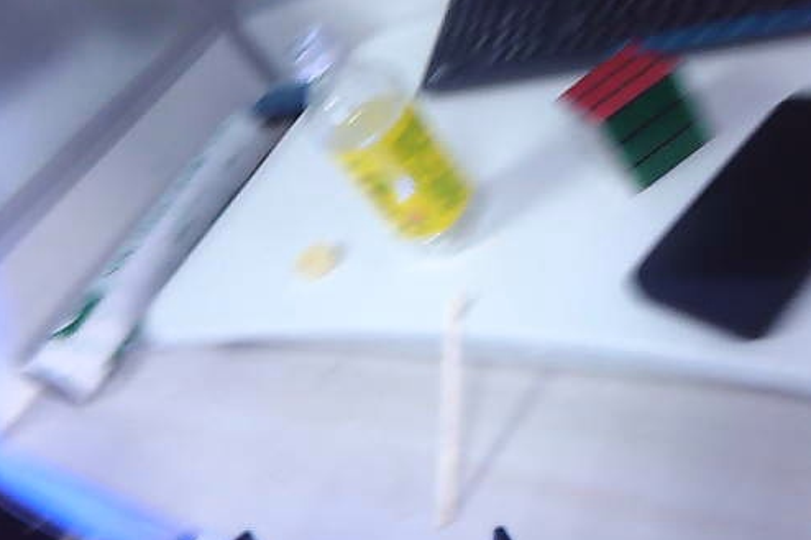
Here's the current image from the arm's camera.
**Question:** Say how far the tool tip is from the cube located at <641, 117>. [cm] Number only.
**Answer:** 37.8

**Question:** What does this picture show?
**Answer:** A blurry view of a white tabletop with a yellow-labelled bottle, a red and green cube, a dark phone, a white tube and a thin pale stick.

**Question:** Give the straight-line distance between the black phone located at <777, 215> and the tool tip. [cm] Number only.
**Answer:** 33.3

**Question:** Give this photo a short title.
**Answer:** Blurred items on a white table

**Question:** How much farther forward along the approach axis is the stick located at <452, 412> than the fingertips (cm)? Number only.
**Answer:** 30.6

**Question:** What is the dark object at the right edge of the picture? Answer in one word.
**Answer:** Phone

